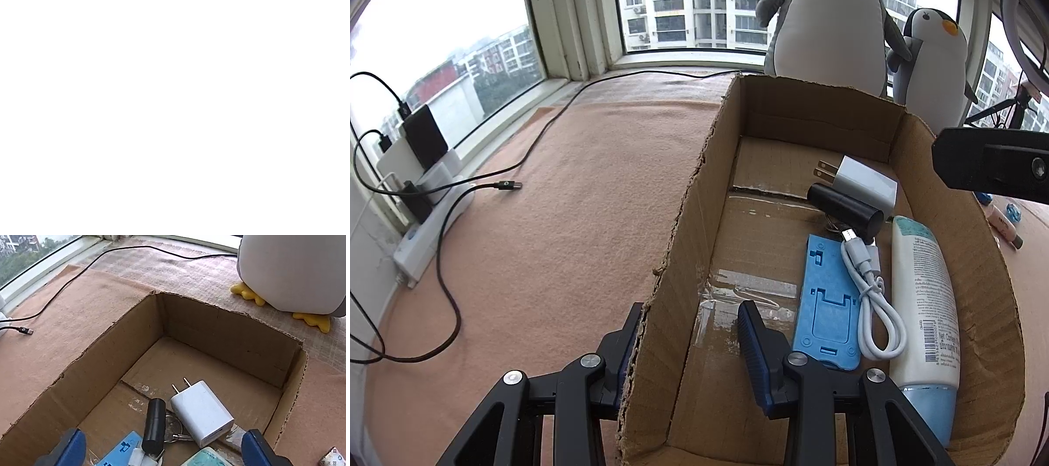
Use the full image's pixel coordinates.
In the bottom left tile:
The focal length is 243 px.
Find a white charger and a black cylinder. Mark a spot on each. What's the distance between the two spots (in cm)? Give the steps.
White charger: pixel (203, 412), depth: about 19.2 cm
Black cylinder: pixel (155, 428), depth: about 18.5 cm
Offset in the image plane: about 4.0 cm
Depth offset = 19.2 - 18.5 = 0.7 cm
Straight-line distance = sqrt(offset in the image plane^2 + depth offset^2) = sqrt(4.0^2 + 0.7^2) = 4.1 cm
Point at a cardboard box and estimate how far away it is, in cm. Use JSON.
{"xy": [292, 409], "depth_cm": 14.7}
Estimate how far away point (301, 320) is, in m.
0.286
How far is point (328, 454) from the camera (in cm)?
16.8
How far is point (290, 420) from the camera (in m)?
0.206
